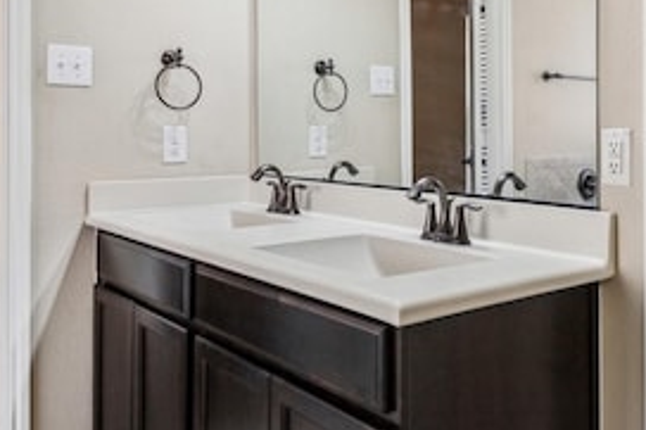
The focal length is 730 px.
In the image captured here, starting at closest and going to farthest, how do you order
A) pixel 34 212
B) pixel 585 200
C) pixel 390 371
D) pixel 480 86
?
pixel 390 371
pixel 585 200
pixel 480 86
pixel 34 212

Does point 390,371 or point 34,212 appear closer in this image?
point 390,371

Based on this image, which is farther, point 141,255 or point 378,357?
point 141,255

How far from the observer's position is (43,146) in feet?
7.52

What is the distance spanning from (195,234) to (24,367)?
0.78m

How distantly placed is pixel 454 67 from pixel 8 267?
1.40m

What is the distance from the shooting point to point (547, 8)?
5.18ft

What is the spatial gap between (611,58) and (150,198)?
1.58 metres

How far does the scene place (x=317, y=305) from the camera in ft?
4.53

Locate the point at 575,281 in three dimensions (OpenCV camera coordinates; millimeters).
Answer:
(487, 127, 1380)

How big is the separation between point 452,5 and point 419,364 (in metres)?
1.02

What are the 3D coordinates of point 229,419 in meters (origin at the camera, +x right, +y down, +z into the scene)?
(-0.18, 0.42, 1.69)

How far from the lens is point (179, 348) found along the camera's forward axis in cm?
189

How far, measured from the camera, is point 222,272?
5.54 ft

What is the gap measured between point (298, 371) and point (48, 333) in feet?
3.94

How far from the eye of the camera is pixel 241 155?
2.65 meters

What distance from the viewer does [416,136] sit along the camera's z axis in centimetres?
201

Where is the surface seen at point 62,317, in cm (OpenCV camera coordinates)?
(-75, 28, 241)

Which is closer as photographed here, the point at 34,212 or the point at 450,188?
the point at 450,188

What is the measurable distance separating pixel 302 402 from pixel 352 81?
3.71ft

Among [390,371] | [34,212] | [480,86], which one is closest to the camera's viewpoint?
[390,371]

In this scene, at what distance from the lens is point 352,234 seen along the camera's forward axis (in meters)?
1.94

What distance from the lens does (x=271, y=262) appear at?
1502 mm
